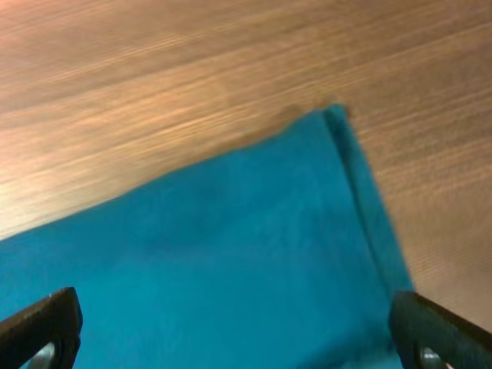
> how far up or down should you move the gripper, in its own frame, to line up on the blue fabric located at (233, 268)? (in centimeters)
down: 6.5 cm
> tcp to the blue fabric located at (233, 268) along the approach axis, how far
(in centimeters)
approximately 9.7 cm
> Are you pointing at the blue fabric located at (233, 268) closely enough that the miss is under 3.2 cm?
no
